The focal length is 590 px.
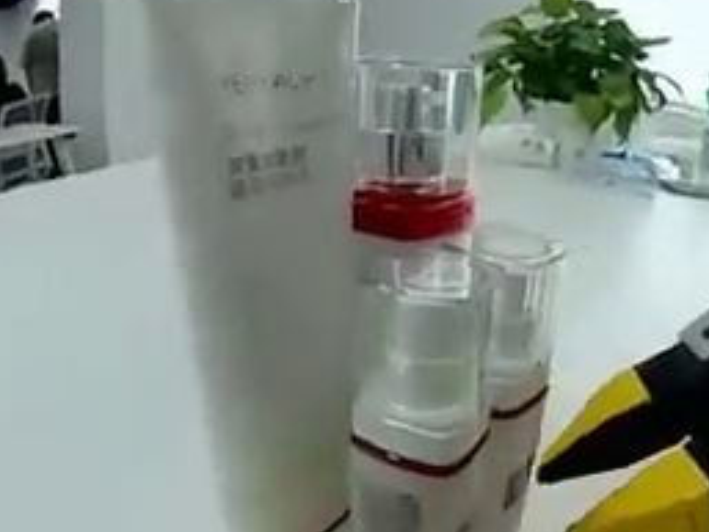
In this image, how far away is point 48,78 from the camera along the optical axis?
2909mm

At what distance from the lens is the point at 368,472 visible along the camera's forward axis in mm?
131

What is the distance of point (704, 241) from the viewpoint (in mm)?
627

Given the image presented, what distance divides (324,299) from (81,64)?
9.367 ft

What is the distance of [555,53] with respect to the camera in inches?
38.23

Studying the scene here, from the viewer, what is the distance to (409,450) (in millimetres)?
124

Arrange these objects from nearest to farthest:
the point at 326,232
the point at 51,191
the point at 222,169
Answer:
the point at 222,169
the point at 326,232
the point at 51,191

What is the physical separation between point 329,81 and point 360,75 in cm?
1.4

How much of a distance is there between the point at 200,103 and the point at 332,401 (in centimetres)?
7.8

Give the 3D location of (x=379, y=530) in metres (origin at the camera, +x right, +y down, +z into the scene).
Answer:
(0.006, 0.066, 0.136)

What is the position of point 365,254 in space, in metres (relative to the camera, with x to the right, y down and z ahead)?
(0.003, -0.003, 0.150)

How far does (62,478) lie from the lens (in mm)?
224

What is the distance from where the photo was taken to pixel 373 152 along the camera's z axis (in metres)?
0.154

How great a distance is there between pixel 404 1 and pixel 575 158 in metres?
2.059

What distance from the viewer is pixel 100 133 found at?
2.450 meters

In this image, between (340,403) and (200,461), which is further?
(200,461)

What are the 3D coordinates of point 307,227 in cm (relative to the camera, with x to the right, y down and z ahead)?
(-1.1, -0.9, 13.4)

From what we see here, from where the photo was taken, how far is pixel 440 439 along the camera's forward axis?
0.122 metres

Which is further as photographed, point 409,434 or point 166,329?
point 166,329

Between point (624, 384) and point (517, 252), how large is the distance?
0.260 feet

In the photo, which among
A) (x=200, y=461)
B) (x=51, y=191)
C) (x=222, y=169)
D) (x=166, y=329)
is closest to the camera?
(x=222, y=169)

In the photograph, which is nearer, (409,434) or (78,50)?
(409,434)

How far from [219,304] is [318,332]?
25 millimetres
